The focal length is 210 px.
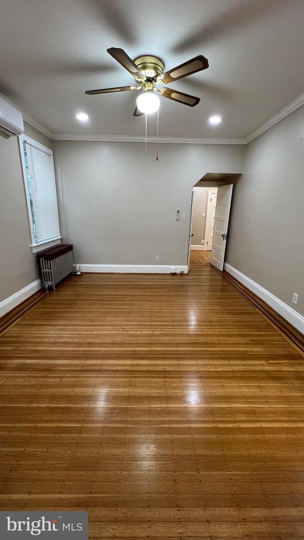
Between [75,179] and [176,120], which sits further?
[75,179]

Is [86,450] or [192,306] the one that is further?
[192,306]

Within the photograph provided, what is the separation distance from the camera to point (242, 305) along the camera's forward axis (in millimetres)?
3521

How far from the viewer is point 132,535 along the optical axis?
101 cm

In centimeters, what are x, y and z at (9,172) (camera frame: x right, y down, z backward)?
(-209, -144, -308)

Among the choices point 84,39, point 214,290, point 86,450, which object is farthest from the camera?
point 214,290

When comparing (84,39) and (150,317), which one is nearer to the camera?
(84,39)

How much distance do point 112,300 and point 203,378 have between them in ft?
6.79

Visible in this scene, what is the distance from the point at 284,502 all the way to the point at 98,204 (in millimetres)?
4880

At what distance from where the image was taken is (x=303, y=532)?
1.04 m

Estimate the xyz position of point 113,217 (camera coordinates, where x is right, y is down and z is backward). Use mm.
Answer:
(-872, -1207, -4777)

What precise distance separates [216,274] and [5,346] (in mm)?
4367

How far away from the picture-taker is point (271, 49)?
188 cm

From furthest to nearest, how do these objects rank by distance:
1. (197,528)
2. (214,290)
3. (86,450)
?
(214,290) > (86,450) > (197,528)

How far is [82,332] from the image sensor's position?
2664 mm

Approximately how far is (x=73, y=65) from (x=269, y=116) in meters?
2.84

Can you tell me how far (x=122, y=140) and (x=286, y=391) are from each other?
490cm

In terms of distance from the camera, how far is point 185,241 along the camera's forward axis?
16.3ft

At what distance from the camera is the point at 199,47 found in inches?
75.1

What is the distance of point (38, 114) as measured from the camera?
335 cm

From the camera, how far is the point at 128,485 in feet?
3.92

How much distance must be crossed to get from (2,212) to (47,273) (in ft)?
4.34

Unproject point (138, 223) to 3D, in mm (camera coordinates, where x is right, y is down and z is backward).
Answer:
(-301, -1077, -4824)
